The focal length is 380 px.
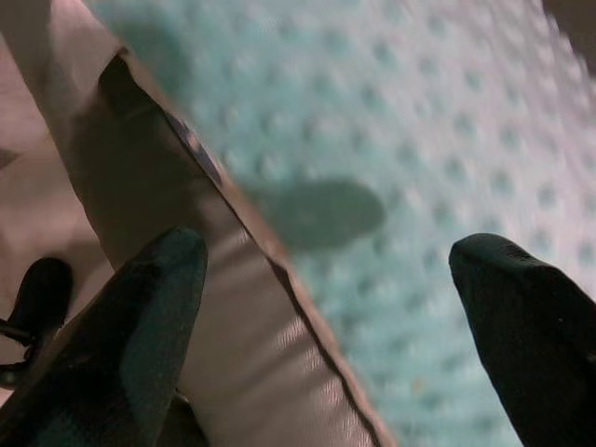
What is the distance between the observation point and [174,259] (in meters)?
0.082

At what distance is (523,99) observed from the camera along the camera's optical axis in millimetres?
151

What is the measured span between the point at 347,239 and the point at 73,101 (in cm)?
16.8

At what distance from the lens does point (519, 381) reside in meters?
0.076

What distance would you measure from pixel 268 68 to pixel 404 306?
0.325 feet

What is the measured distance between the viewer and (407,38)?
14.2cm

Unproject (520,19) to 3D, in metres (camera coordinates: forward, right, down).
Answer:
(0.161, 0.094, -0.085)

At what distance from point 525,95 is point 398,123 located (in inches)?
2.34

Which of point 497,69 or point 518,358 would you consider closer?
point 518,358

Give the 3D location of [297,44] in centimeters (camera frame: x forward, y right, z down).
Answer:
(13.4, -0.1, -6.2)

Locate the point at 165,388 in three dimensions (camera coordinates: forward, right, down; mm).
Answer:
(77, -27, 35)

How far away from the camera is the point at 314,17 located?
13.4cm

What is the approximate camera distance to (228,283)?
19.2cm

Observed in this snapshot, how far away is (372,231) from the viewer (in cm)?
13.6

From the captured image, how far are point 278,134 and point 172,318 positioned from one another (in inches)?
3.10

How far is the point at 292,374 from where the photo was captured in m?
0.195

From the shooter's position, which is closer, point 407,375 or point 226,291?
point 407,375

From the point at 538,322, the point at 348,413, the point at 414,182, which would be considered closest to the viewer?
the point at 538,322

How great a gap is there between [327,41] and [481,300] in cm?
10.0

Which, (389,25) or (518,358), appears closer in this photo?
(518,358)

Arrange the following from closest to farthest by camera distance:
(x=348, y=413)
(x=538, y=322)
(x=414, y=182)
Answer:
(x=538, y=322), (x=414, y=182), (x=348, y=413)

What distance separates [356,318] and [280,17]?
11.4 centimetres

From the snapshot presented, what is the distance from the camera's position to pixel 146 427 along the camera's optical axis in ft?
0.227
